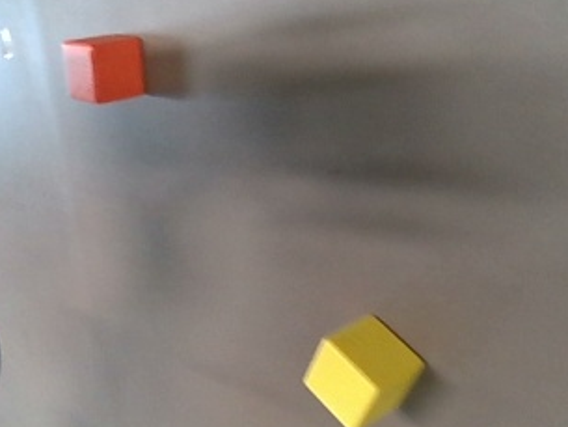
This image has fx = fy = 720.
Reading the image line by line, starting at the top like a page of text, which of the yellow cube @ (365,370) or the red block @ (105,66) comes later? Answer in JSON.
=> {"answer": "the yellow cube"}
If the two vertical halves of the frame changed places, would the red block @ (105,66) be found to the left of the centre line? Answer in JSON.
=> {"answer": "no"}
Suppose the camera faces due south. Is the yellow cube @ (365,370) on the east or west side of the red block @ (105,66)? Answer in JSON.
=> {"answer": "west"}
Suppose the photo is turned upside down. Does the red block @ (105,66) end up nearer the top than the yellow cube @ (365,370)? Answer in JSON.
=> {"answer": "no"}
